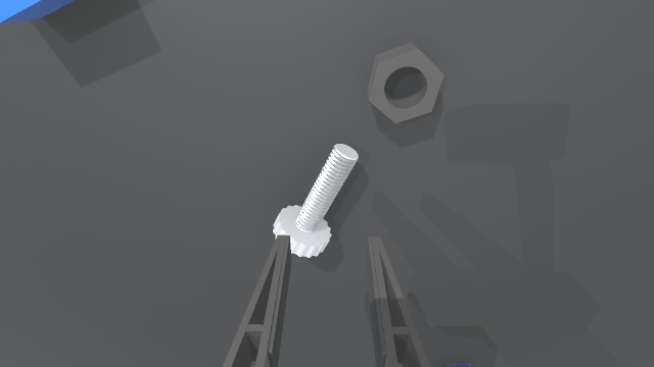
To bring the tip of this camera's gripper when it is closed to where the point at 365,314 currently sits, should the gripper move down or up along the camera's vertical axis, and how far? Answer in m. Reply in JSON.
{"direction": "down", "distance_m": 0.070}

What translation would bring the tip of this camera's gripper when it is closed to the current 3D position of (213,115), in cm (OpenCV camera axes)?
(-5.2, -4.9, 6.3)

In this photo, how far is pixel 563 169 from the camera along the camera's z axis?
16.3cm

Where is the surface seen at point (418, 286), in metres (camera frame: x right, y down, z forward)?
(0.057, 0.065, 0.212)

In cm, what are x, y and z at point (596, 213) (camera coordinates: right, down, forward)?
(14.0, 1.6, 17.6)

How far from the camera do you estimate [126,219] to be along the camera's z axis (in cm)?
19.3

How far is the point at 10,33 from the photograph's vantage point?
0.141m

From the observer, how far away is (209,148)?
0.165m

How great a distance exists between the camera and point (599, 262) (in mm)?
194

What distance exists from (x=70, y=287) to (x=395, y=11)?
0.259m

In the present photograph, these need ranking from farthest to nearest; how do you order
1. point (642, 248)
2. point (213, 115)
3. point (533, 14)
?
point (642, 248)
point (213, 115)
point (533, 14)

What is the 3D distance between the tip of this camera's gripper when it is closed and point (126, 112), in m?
0.124

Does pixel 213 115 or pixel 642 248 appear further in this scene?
pixel 642 248

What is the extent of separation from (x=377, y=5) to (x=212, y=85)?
76mm

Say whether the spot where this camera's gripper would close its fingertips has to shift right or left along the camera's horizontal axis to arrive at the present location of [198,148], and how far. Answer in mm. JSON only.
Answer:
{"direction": "left", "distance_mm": 63}

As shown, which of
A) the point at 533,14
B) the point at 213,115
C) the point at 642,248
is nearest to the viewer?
the point at 533,14

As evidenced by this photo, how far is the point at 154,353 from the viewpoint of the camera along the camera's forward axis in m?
0.266

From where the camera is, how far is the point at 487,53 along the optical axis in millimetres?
136

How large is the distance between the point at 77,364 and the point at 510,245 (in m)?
0.341

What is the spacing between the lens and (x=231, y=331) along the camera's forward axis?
0.805 feet

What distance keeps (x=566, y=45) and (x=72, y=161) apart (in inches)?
9.12

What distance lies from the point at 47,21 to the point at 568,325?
0.328 m

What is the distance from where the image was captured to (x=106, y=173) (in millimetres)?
176

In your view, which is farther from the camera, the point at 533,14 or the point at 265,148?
the point at 265,148

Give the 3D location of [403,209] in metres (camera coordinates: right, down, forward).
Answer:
(0.041, 0.014, 0.180)

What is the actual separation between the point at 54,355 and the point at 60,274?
0.350 ft
